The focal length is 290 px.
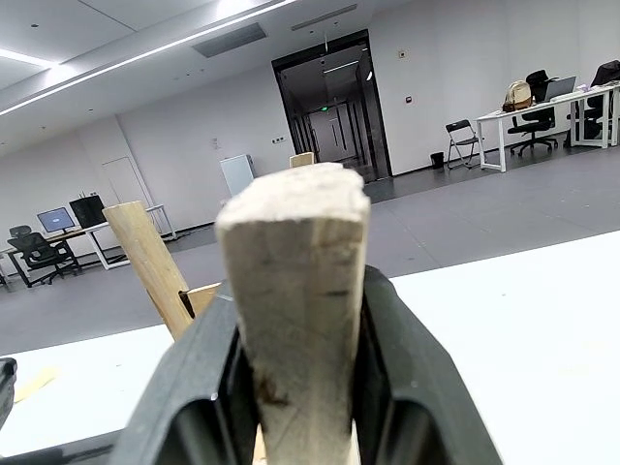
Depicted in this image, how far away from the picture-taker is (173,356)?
0.198 ft

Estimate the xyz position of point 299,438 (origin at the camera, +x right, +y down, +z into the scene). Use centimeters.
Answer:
(-0.2, 4.7, 7.2)

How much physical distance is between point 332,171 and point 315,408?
0.055 meters

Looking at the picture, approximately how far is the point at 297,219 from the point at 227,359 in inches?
1.22

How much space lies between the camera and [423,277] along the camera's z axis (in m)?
0.373

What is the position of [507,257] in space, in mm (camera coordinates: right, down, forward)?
(247, 10, 366)

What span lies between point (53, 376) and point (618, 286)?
26.27 inches

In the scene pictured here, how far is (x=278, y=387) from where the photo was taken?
0.064 m

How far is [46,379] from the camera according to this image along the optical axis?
0.399 meters

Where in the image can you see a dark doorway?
(333, 115)

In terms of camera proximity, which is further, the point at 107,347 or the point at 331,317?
the point at 107,347

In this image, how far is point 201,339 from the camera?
6.2 centimetres

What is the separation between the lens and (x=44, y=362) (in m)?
0.441

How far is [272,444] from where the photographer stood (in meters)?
0.073

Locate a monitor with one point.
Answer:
(56,218)

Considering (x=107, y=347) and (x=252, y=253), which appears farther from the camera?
(x=107, y=347)

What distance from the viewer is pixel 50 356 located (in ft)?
1.501
